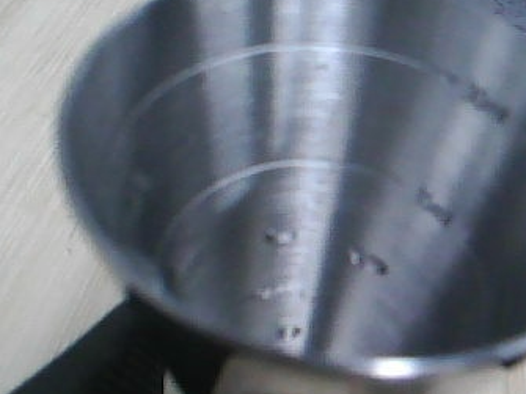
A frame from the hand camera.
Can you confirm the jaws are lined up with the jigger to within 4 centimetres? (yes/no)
yes
